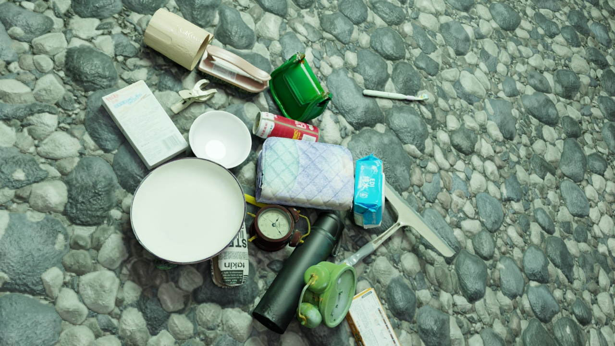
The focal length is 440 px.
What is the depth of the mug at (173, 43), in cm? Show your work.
Endpoints: (148, 22), (203, 53)
Actual size ≈ 12.8 cm
Size in the image = √((203 - 148)² + (53 - 22)²) = 63 px
Distance from the camera = focal length · actual size / size in the image = 440 · 12.8 / 63 = 89.4 cm
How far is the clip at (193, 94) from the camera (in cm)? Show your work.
Endpoints: (172, 111), (215, 89)
Actual size ≈ 9.7 cm
Size in the image = √((215 - 172)² + (111 - 89)²) = 48 px
Distance from the camera = focal length · actual size / size in the image = 440 · 9.7 / 48 = 88.9 cm
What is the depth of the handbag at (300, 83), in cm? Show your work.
Endpoints: (281, 65), (316, 117)
Actual size ≈ 13.5 cm
Size in the image = √((316 - 281)² + (117 - 65)²) = 63 px
Distance from the camera = focal length · actual size / size in the image = 440 · 13.5 / 63 = 94.3 cm
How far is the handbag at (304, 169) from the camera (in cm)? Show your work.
Endpoints: (256, 172), (354, 172)
Actual size ≈ 19.8 cm
Size in the image = 354 - 256 = 98 px
Distance from the camera = focal length · actual size / size in the image = 440 · 19.8 / 98 = 88.9 cm
